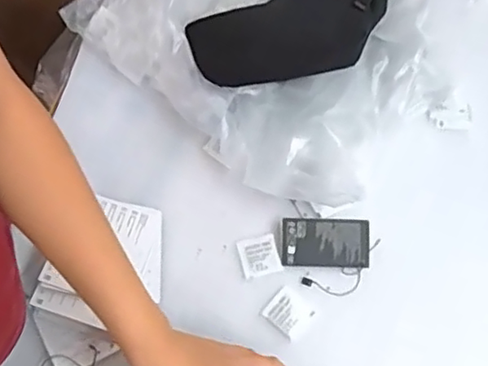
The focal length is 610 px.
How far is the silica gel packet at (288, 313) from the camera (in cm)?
60.0
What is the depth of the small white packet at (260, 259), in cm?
62.1
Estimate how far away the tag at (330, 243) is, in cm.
61.9
